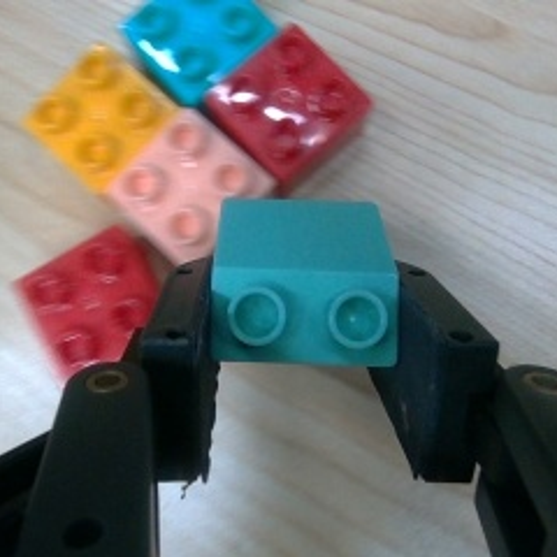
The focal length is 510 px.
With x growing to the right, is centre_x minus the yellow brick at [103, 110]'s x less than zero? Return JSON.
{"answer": "no"}

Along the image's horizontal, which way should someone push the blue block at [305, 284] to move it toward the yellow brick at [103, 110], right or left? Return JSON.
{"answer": "left"}

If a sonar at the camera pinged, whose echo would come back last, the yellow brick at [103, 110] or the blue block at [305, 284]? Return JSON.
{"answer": "the yellow brick"}

